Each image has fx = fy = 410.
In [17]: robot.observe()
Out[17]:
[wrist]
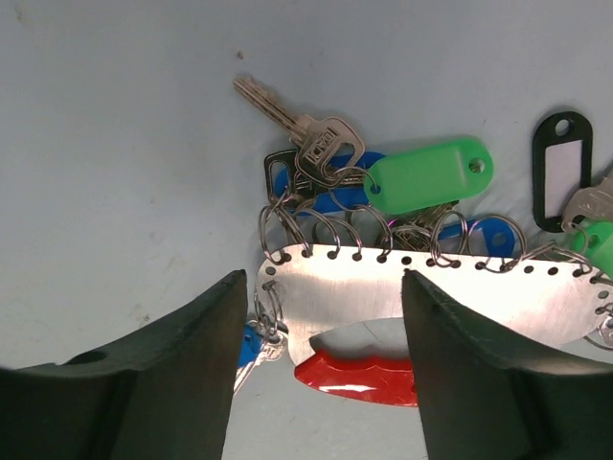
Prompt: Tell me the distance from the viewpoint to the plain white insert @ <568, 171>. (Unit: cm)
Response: 15.3

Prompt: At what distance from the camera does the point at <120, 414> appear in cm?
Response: 5.9

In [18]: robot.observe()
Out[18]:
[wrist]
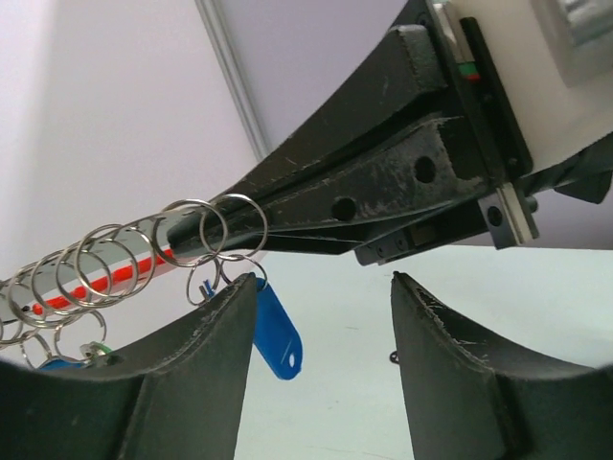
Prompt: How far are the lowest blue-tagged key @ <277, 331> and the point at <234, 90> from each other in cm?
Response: 80.5

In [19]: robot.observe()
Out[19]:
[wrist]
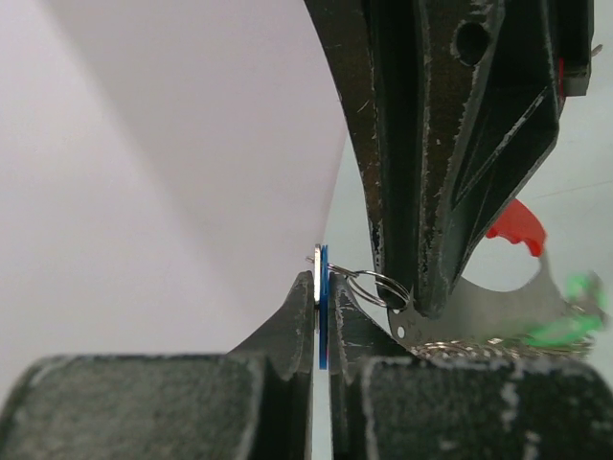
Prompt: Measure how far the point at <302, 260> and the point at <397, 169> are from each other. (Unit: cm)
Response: 66.4

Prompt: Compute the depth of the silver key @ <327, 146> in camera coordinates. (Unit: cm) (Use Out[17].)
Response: 15.5

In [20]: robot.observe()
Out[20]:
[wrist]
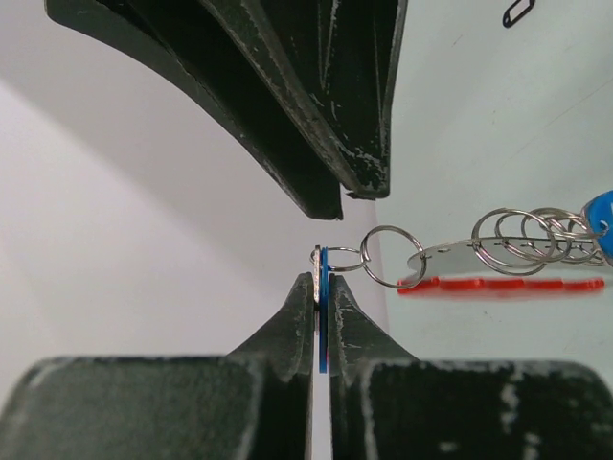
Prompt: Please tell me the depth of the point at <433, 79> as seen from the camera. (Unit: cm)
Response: 61.3

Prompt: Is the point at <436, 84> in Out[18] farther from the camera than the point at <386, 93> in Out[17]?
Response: No.

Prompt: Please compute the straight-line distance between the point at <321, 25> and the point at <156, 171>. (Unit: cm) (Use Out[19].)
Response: 59.9

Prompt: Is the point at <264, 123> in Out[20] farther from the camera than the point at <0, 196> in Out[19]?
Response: No.

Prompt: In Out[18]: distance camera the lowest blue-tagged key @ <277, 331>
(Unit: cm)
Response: 16.1

